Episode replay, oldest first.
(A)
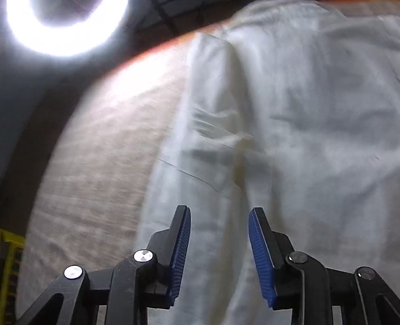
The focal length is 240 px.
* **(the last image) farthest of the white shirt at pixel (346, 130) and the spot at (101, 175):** spot at (101, 175)
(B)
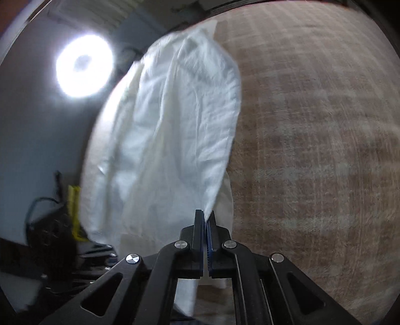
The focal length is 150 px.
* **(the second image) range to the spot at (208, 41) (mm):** 172
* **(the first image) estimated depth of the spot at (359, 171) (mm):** 137
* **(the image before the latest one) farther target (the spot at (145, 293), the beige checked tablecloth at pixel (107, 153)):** beige checked tablecloth at pixel (107, 153)
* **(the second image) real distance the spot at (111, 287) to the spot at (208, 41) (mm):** 285
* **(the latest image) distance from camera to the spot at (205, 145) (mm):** 149
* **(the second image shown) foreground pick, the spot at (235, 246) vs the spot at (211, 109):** spot at (235, 246)
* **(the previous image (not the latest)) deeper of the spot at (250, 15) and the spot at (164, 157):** spot at (250, 15)
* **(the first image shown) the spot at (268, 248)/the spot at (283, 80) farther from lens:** spot at (283, 80)
